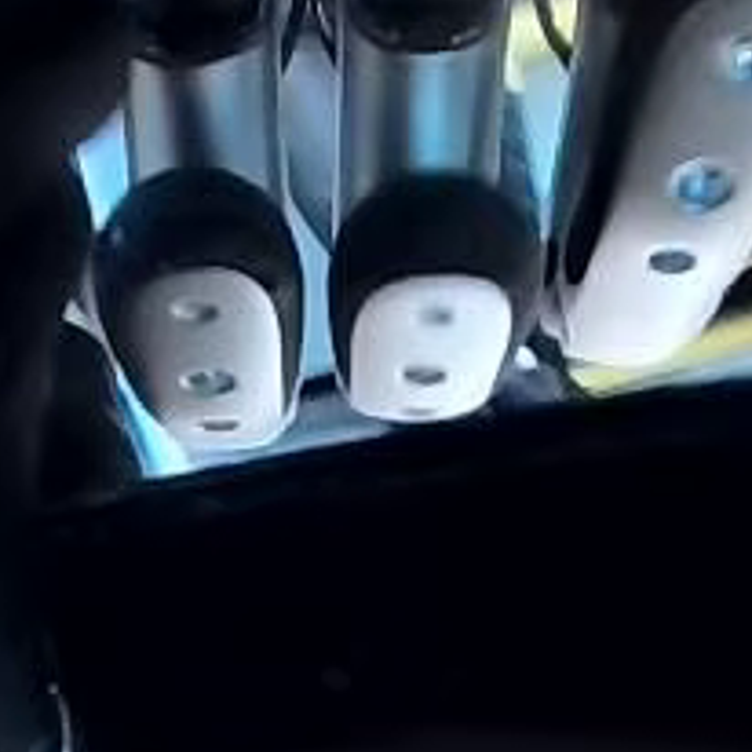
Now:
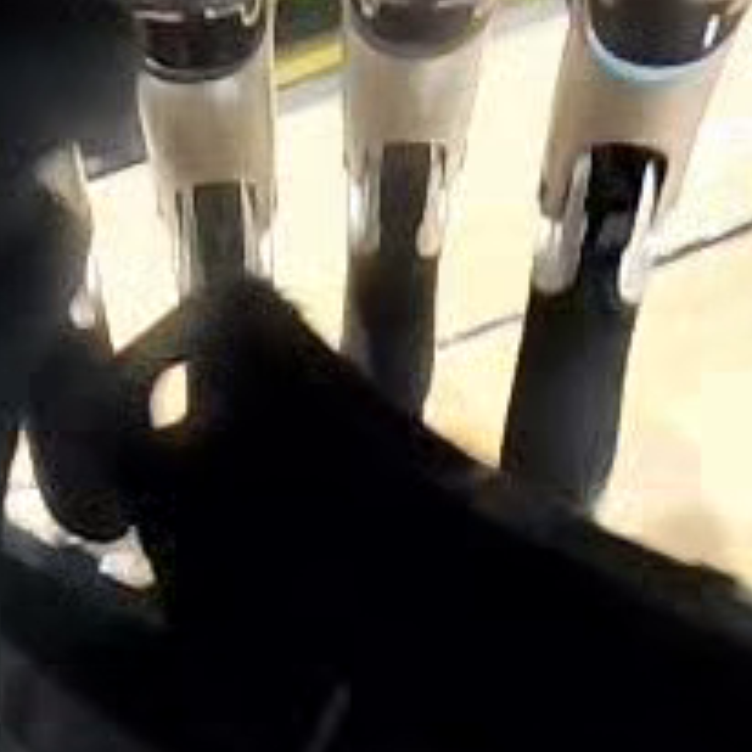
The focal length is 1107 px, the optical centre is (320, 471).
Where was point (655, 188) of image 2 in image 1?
moved
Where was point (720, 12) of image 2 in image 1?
moved
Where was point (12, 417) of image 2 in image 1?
on the gripper
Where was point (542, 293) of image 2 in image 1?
on the gripper
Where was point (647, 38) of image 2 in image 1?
on the gripper
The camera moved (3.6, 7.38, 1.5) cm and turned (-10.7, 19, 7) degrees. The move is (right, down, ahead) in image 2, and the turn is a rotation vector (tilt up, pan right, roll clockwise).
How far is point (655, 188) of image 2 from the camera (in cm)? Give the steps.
Same point in image 1: it moved, so can't triangulate
Depth: about 11.3 cm
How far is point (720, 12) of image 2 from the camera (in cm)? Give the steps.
Same point in image 1: it moved, so can't triangulate
Depth: about 9.5 cm
